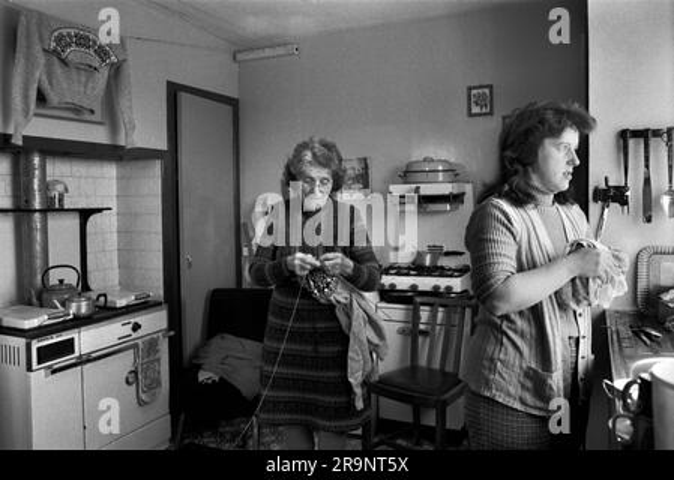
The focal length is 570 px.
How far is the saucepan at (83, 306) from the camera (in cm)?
279.7
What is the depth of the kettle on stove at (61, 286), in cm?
279.1
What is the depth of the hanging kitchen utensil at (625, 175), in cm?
245.5
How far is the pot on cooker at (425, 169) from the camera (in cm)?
351.6
